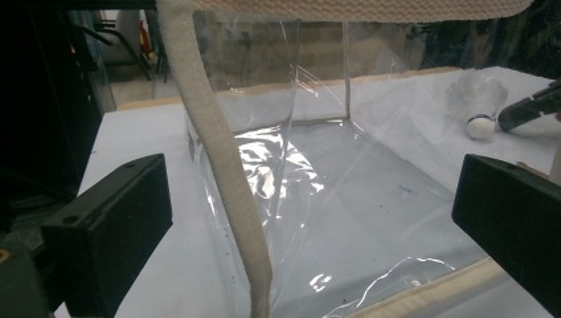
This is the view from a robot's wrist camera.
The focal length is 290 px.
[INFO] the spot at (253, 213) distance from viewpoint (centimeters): 10.6
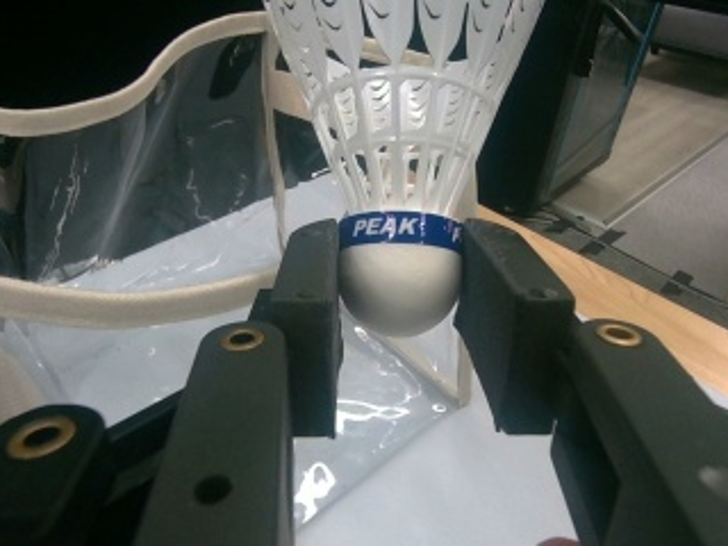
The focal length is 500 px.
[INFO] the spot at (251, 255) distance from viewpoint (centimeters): 44.8
